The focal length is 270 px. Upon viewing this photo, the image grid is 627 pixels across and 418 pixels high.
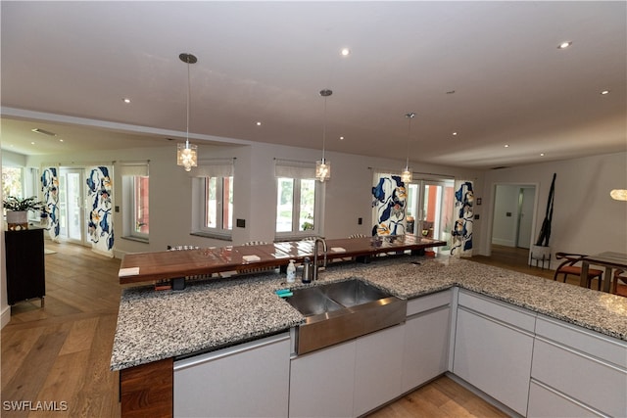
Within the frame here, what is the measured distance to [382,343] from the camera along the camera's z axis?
1853mm

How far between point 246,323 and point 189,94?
1964 millimetres

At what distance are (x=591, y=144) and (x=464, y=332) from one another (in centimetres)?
458

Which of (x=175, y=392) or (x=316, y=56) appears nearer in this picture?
(x=175, y=392)

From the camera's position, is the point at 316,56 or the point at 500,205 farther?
the point at 500,205

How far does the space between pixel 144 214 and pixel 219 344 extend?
525 centimetres

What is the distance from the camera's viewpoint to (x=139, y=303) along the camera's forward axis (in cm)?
160

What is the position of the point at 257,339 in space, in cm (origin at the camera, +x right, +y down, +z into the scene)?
(-30, 69, 143)

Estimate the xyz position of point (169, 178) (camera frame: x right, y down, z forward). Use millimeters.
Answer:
(-2527, -535, 4785)

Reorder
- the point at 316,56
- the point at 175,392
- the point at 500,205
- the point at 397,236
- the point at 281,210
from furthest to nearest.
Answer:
the point at 500,205, the point at 281,210, the point at 397,236, the point at 316,56, the point at 175,392

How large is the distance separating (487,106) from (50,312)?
5.37 meters

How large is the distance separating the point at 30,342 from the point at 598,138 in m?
7.54

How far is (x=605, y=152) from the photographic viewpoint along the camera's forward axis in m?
5.22

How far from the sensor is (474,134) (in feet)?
12.1

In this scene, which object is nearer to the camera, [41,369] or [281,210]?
[41,369]

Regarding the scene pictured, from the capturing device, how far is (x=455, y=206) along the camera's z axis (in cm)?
676

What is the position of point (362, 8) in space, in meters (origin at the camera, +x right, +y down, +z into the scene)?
(0.23, -0.95, 1.29)

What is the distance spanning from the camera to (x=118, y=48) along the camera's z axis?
1.65 metres

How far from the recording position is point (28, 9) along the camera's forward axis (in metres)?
1.32

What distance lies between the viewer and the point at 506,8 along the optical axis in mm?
1289

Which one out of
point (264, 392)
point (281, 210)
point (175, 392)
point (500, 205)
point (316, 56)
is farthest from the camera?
point (500, 205)

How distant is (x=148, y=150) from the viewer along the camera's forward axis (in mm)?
5070

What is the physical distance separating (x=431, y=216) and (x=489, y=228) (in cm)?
190
